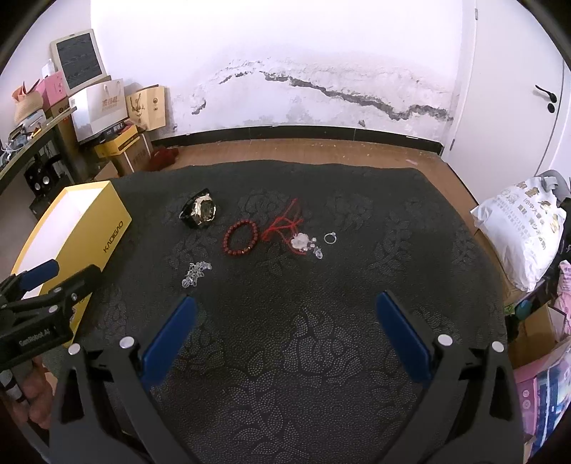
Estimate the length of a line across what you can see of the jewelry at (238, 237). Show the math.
Real span ≈ 5.5 cm
Edges: (223, 238), (257, 236)
Apparent span = sqrt((257 - 223)^2 + (238 - 236)^2) = 34 px
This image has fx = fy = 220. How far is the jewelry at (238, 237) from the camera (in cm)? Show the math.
Depth = focal length * real span / apparent span = 220 * 5.5 / 34 = 35.6 cm
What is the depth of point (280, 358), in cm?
22.4
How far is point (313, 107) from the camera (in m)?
1.359
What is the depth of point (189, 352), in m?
0.225
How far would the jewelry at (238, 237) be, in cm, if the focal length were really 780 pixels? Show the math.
Depth = focal length * real span / apparent span = 780 * 5.5 / 34 = 126.2 cm
